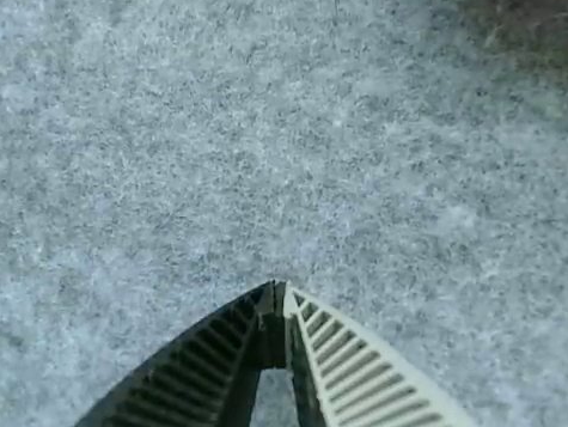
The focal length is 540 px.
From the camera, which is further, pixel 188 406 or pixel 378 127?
pixel 378 127

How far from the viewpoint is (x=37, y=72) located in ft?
0.45

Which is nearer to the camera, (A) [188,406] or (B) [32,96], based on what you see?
(A) [188,406]

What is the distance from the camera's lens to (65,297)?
0.429ft

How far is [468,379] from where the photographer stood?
0.400 feet

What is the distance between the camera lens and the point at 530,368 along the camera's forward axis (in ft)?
0.40

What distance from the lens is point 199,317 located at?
0.13 metres

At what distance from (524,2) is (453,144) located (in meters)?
0.04

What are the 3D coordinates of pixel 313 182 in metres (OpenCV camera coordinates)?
(0.007, -0.007, 0.128)

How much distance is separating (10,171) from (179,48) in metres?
0.05

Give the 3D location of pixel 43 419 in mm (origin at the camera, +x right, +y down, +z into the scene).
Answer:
(-56, 48, 129)

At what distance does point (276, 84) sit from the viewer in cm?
13.1

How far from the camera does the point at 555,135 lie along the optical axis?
124 mm

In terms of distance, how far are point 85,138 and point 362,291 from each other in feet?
0.25

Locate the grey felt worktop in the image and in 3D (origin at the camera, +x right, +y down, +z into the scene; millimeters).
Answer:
(280, 109), at (-1, -25, 130)

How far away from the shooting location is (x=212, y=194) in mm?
130

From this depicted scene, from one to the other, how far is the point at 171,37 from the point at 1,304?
0.250ft
